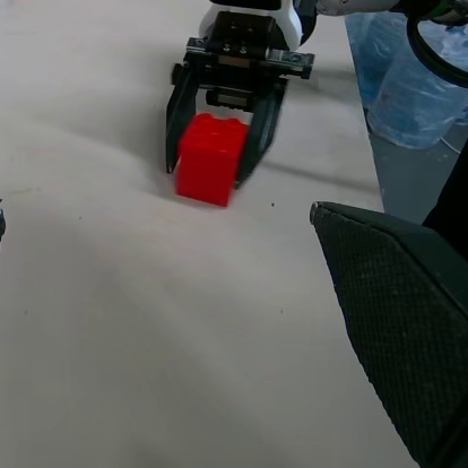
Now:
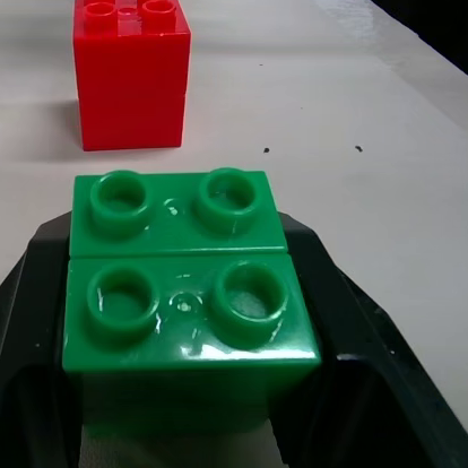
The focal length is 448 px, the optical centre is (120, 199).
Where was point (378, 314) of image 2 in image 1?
on the gripper
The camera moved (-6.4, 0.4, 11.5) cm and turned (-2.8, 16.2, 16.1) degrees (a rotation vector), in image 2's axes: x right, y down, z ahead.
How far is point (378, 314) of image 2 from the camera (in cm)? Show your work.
Match in image 1: it moves with the camera, so can't triangulate
Estimated depth ≈ 6.7 cm
